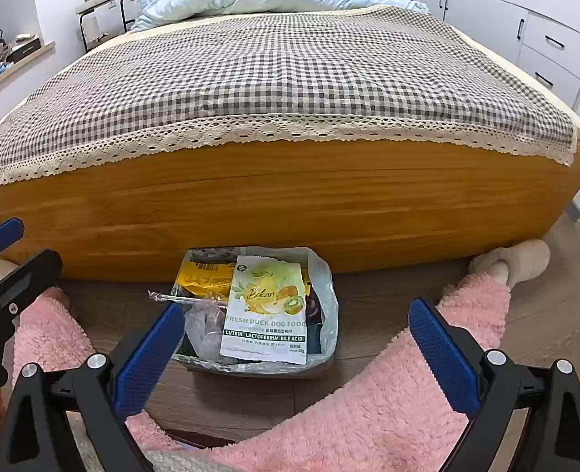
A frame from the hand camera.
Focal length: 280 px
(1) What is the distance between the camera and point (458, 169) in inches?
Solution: Around 14.7 in.
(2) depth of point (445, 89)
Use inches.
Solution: Around 12.3 in.
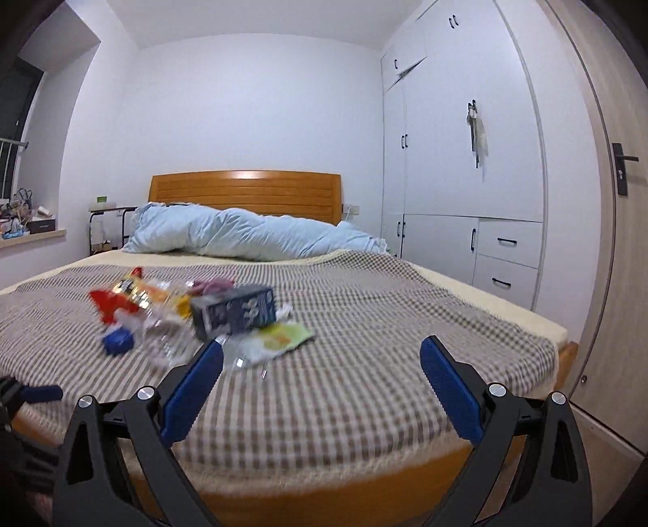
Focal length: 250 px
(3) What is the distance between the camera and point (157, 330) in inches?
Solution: Around 13.1 in.
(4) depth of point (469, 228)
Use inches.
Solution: Around 48.3 in.
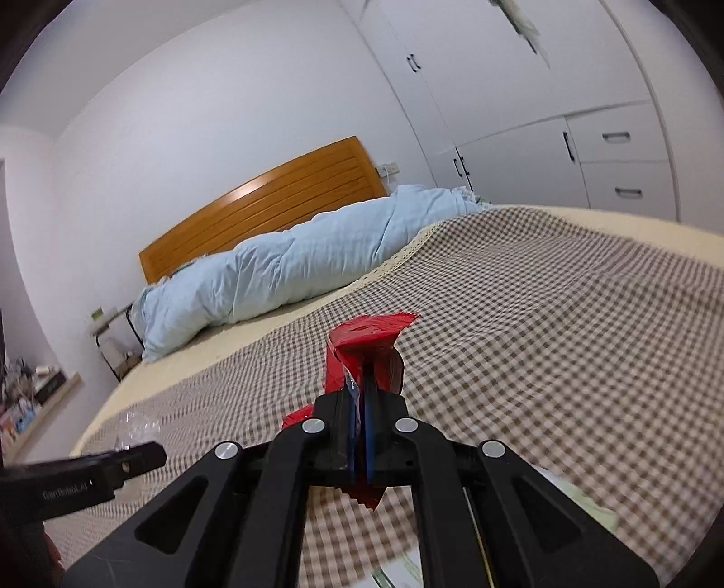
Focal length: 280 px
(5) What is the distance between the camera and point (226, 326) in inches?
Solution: Around 37.9 in.
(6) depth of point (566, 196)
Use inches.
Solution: Around 35.7 in.
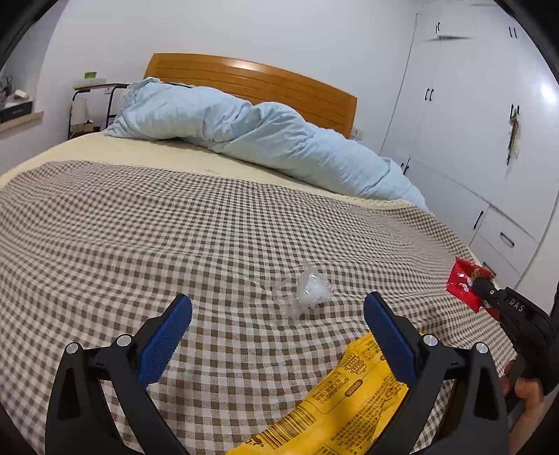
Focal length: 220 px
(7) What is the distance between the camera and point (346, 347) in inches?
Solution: Around 7.2 in.
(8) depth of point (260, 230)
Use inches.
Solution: Around 13.4 in.
